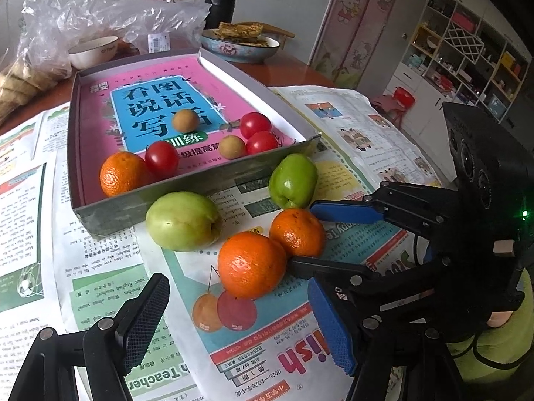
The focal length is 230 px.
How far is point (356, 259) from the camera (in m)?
0.18
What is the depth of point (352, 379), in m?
0.12
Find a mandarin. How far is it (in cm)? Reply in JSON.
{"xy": [123, 173], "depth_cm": 14.1}
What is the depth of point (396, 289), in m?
0.10
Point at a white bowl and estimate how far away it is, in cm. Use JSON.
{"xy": [88, 54], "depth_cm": 27.5}
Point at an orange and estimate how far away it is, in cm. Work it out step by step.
Pixel: (252, 261)
Endpoints: (218, 265), (286, 265)
Apparent size = 286 − 218 = 68 px
Actual size ≈ 4.1 cm
Depth = focal length × actual size / apparent size = 230 × 4.1 / 68 = 13.9 cm
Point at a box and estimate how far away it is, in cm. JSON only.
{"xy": [100, 131], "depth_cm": 20.5}
